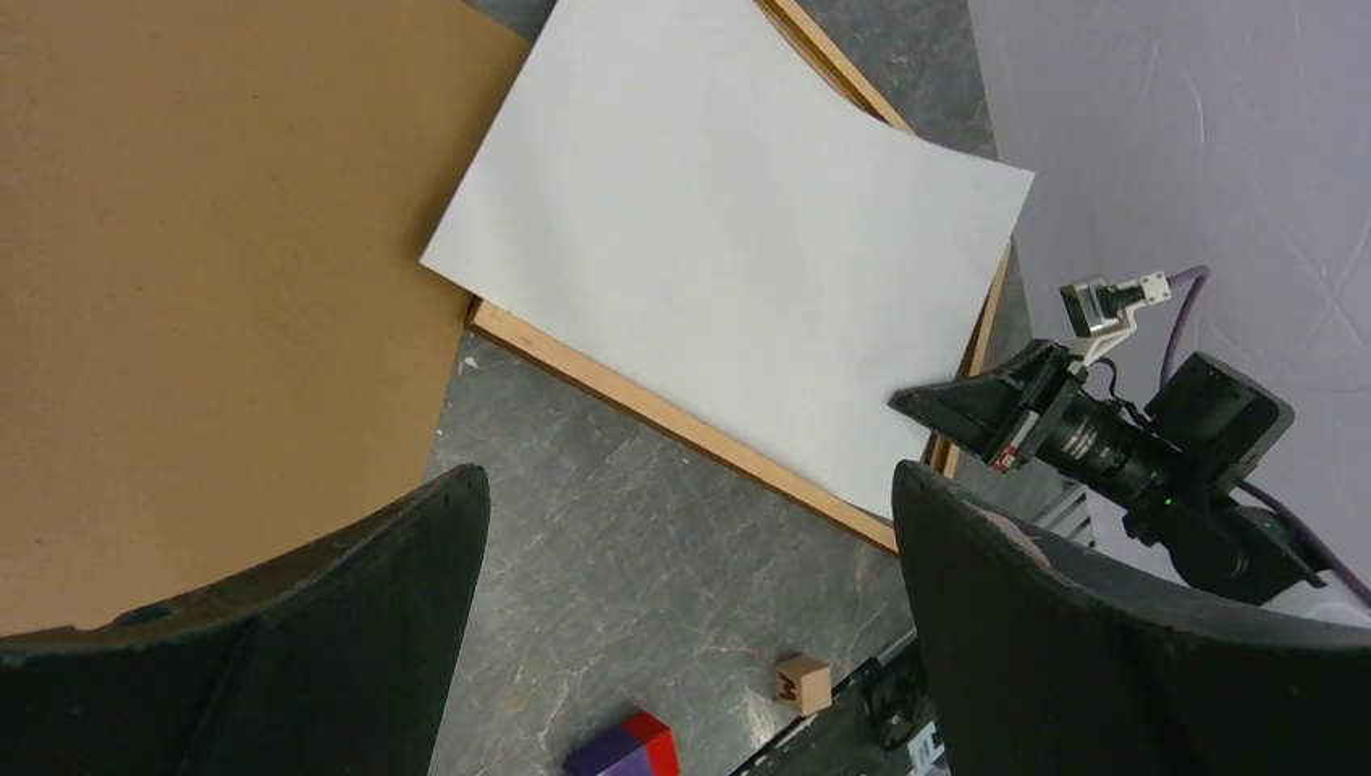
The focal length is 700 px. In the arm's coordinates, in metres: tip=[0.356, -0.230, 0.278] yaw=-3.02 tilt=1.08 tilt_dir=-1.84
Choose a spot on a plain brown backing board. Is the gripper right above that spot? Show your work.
Plain brown backing board: pixel (240, 138)
Going straight down, the gripper lands at: (400, 457)
Error right in the image ~ -0.077 m
Error up in the image ~ 0.150 m
Image right, in the arm's axes = (cos(yaw), sin(yaw)) = (cos(-3.02), sin(-3.02)) = (-0.993, -0.121)
Image up, in the arm's axes = (-sin(yaw), cos(yaw)) = (0.121, -0.993)
Move = error right * image right + error up * image up = -0.077 * (-0.993, -0.121) + 0.150 * (0.121, -0.993) = (0.095, -0.140) m
New position = tip + move = (0.356, -0.230) + (0.095, -0.140) = (0.451, -0.370) m
Distance to move = sqrt(0.095**2 + (-0.140)**2) = 0.169 m
Lined up (within 0.02 m)? 0.169 >= 0.02, so no
